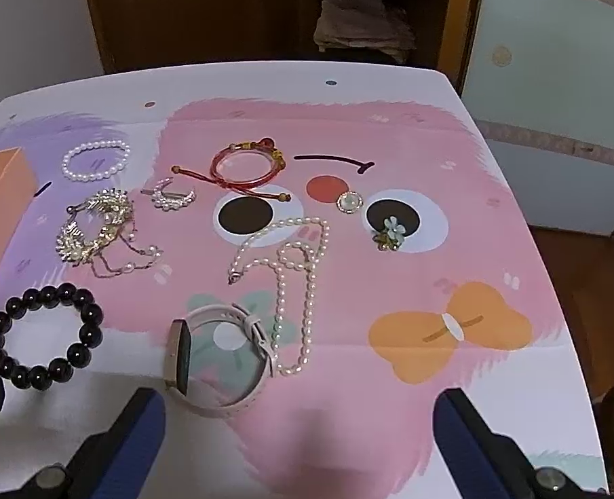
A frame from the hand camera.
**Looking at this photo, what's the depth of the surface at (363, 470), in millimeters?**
192 millimeters

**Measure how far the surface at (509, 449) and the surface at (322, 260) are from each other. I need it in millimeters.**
213 millimeters

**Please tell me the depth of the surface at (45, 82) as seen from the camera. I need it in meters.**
1.172 meters

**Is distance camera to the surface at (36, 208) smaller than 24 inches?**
yes

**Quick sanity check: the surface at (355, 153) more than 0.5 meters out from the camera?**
no

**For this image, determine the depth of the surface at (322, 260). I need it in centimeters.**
28.6 centimeters

